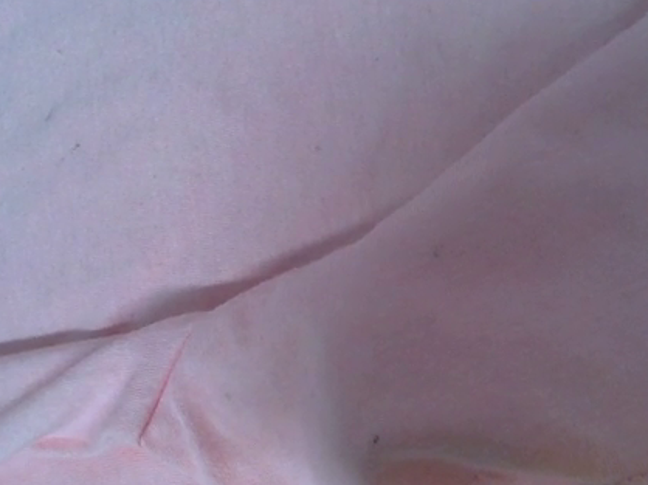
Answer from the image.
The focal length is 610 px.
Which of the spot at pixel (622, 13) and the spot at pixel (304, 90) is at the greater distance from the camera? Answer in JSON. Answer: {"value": "spot at pixel (304, 90)"}
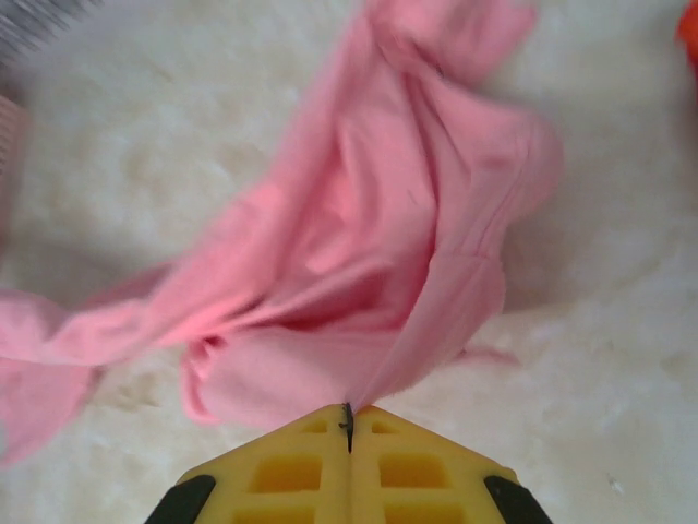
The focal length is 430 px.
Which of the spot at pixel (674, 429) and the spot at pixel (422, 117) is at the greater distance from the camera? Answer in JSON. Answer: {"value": "spot at pixel (422, 117)"}
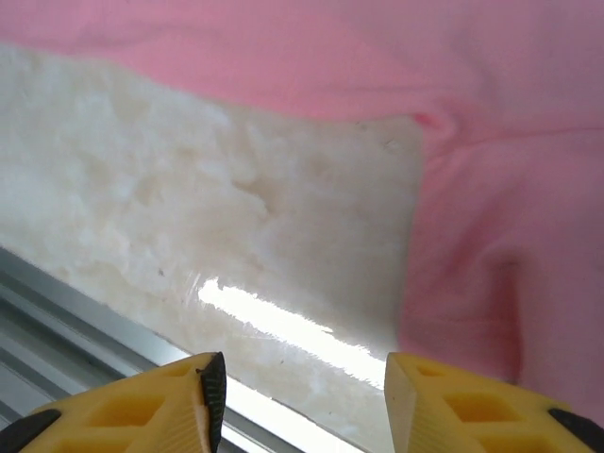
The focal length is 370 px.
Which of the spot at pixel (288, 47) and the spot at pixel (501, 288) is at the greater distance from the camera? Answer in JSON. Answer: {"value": "spot at pixel (288, 47)"}
